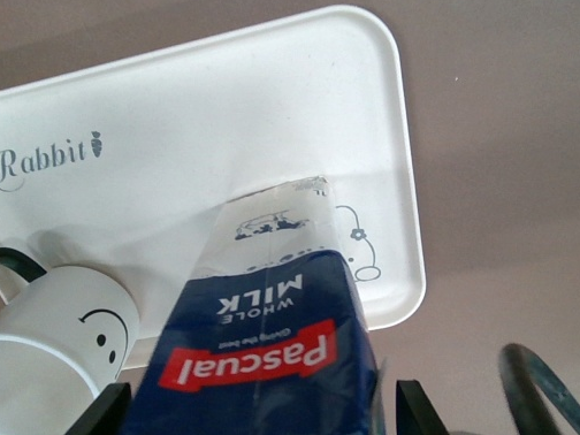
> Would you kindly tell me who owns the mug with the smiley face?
I'm sorry, but I can't tell who owns the mug from a photo.
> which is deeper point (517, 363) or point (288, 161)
Point (288, 161).
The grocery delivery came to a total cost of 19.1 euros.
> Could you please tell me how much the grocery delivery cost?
The grocery delivery cost 19.1 euros.
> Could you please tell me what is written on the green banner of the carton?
The banner on the carton is actually red rather than green, and it reads "Pascual".
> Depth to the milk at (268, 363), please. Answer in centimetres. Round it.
14 cm.
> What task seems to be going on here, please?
Handling a milk carton over a tray, perhaps to pour or place it.
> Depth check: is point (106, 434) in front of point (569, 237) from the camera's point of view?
Yes.
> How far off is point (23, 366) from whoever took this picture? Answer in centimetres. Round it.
30 cm.
